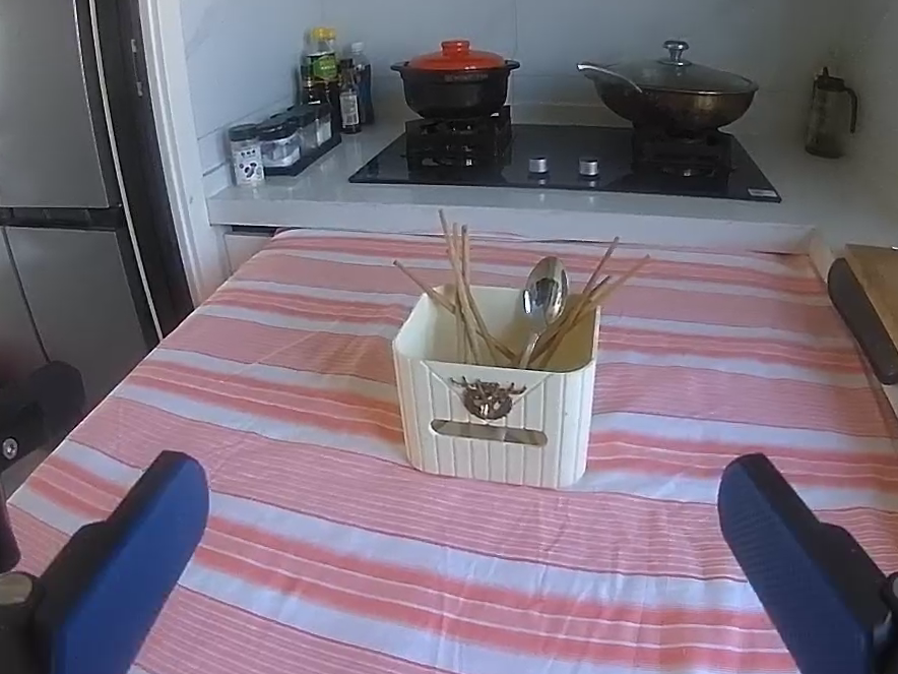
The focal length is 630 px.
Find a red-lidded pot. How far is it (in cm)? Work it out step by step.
Pixel: (456, 79)
Edges: (403, 83), (508, 78)
Size in the image = √((508 - 403)² + (83 - 78)²) = 105 px
Real size ≈ 20.2 cm
Depth = focal length · real size / size in the image = 630 · 20.2 / 105 = 121.2 cm
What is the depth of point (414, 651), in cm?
37.1
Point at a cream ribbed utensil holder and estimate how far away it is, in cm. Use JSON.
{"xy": [496, 400], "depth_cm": 47.4}
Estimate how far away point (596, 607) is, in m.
0.397
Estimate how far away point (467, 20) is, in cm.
138.7
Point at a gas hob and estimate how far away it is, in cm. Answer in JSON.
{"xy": [564, 168], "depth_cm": 110.6}
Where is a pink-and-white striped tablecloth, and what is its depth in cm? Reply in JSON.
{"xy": [472, 634], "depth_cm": 38.2}
